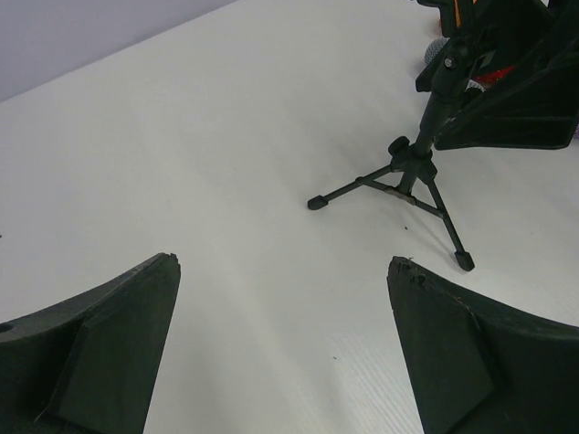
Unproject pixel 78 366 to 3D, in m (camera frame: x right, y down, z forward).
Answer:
(-0.046, 0.033, 0.077)

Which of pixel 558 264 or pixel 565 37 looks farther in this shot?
pixel 558 264

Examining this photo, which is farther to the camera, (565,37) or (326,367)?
(326,367)

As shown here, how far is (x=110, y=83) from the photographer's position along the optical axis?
0.516 meters

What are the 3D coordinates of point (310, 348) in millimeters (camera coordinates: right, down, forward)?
(20, 125, 338)

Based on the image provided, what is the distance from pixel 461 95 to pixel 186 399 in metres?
0.344

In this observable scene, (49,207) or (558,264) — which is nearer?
(558,264)

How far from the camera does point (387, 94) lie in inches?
18.50

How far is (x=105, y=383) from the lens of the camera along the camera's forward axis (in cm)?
8.9

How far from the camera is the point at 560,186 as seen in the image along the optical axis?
1.292ft

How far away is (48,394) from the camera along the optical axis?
2.67 inches

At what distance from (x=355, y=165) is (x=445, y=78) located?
186mm

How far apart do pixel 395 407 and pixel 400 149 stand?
0.235m

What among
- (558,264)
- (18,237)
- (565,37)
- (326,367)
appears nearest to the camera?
(565,37)

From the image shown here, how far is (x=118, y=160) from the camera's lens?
454mm

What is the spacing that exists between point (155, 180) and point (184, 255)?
11.0 centimetres

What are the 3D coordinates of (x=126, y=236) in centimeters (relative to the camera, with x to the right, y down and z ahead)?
(-18.5, 2.2, 40.5)

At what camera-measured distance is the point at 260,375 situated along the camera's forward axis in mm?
331

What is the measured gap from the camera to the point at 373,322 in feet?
1.132

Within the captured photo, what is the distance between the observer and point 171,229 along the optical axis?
15.94 inches

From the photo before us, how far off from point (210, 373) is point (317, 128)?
30.5 cm

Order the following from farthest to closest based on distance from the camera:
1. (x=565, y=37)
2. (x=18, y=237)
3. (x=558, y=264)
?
(x=18, y=237)
(x=558, y=264)
(x=565, y=37)

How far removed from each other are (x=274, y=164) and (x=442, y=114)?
0.694ft
